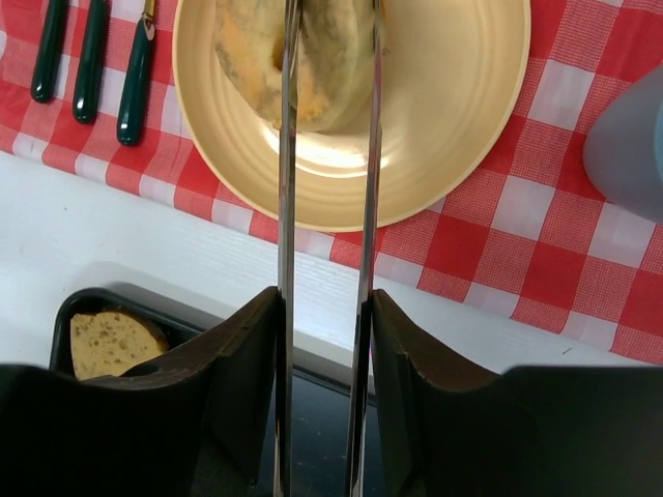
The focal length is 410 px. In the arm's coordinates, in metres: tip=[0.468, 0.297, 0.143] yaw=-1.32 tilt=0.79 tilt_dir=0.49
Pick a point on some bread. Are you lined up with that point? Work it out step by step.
Bread: at (250, 53)
Spot straight below the gripper: (372, 258)
Error right in the picture ≈ -0.063 m
Error up in the picture ≈ 0.115 m
Picture right, in the arm's axes = (cos(yaw), sin(yaw)) = (cos(-1.32), sin(-1.32)) = (0.248, -0.969)
Picture up, in the arm's axes = (-sin(yaw), cos(yaw)) = (0.969, 0.248)
Move = error right × picture right + error up × picture up = -0.063 × (0.248, -0.969) + 0.115 × (0.969, 0.248) = (0.096, 0.090) m
Goal = tip + move = (0.468, 0.297) + (0.096, 0.090) = (0.564, 0.387) m
Length of the move = √(0.096² + 0.090²) = 0.132 m
Lined up (within 0.02 m)? 0.132 ≥ 0.02, so no
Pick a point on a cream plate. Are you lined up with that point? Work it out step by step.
Cream plate: at (456, 104)
Spot straight below the gripper: (372, 258)
Error right in the picture ≈ 0.046 m
Error up in the picture ≈ 0.087 m
Picture right, in the arm's axes = (cos(yaw), sin(yaw)) = (cos(-1.32), sin(-1.32)) = (0.248, -0.969)
Picture up, in the arm's axes = (-sin(yaw), cos(yaw)) = (0.969, 0.248)
Move = error right × picture right + error up × picture up = 0.046 × (0.248, -0.969) + 0.087 × (0.969, 0.248) = (0.096, -0.023) m
Goal = tip + move = (0.468, 0.297) + (0.096, -0.023) = (0.564, 0.274) m
Length of the move = √(0.096² + (-0.023)²) = 0.099 m
Lined up (within 0.02 m)? 0.099 ≥ 0.02, so no
